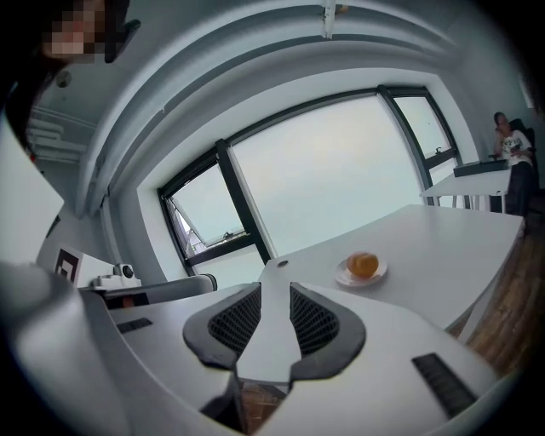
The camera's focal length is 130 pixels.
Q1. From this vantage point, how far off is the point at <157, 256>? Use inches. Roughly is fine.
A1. 36

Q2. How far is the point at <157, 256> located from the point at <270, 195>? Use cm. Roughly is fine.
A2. 117

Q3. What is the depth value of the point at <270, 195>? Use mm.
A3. 1035

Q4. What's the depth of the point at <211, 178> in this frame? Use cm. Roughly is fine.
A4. 114

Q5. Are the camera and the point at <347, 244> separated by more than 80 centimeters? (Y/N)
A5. N.

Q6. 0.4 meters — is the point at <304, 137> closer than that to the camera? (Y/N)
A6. N.

